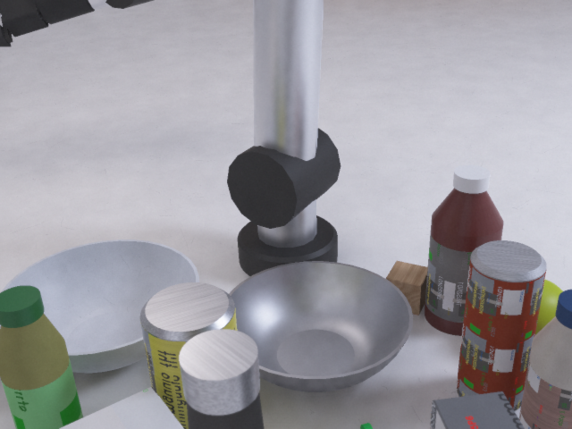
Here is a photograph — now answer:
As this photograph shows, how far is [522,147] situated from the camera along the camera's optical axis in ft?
3.285

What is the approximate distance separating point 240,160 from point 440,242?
20.7 cm

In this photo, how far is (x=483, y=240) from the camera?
22.76 inches

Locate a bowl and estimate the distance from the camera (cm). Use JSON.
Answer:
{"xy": [322, 323], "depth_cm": 64.0}

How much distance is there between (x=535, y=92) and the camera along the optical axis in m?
1.218

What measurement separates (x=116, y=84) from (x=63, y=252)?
745 millimetres

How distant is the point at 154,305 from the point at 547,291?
330 millimetres

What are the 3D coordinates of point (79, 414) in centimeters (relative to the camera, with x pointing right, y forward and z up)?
(-15.1, 49.6, -14.5)

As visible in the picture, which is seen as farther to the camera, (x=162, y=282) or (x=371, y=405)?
(x=162, y=282)

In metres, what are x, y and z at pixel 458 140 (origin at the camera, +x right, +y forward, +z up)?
(0.261, 1.034, 0.112)

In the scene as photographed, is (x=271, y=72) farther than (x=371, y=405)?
Yes

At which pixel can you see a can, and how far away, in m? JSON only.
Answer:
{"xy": [500, 319], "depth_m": 0.490}

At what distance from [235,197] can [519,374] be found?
12.55 inches

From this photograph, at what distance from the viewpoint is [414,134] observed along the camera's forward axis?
1.062 m

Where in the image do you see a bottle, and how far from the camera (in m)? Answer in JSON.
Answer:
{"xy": [456, 244], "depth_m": 0.583}

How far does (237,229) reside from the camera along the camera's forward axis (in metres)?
0.816

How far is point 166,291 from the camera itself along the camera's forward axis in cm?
49.0

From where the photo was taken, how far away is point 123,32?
1739mm

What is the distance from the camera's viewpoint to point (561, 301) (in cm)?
44.6

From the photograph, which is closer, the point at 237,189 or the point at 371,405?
the point at 371,405
